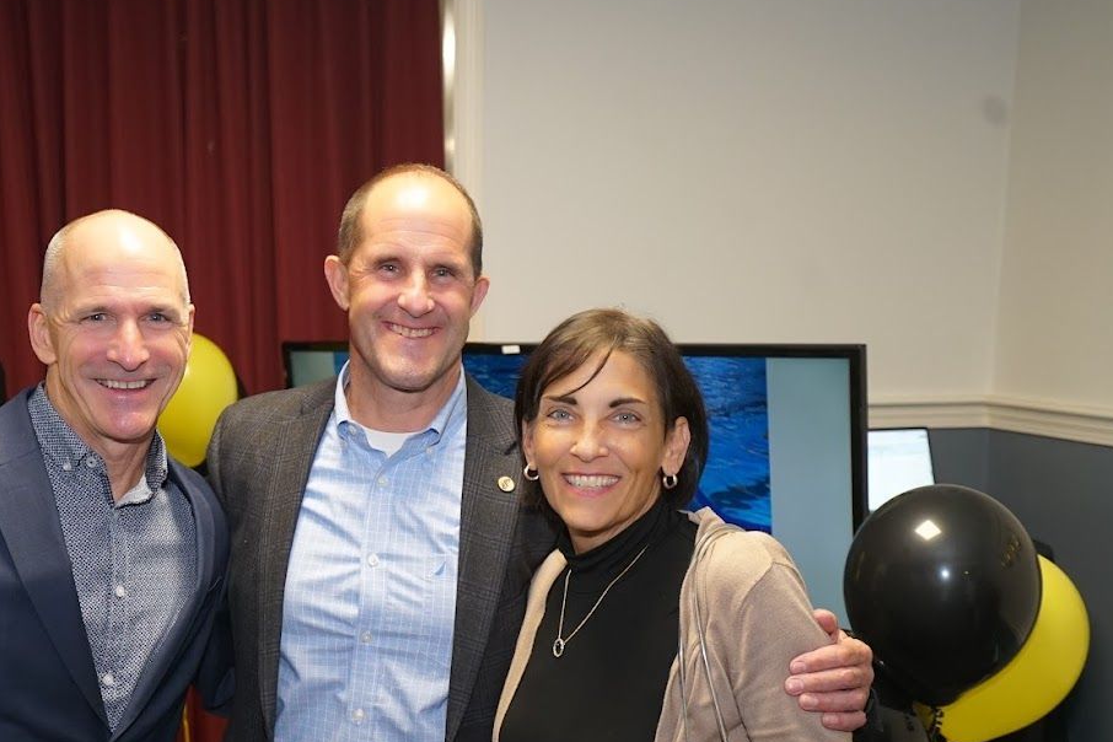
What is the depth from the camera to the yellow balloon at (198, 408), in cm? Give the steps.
Edge pixels: (222, 350), (177, 462)
Actual size parallel to the image plane: about 26.9 cm
Apparent size = sqrt((222 - 177)^2 + (462 - 350)^2) = 121 px
Focal length: about 1150 px
Distance from the camera = focal length * actual size / apparent size = 1150 * 26.9 / 121 = 255.7 cm
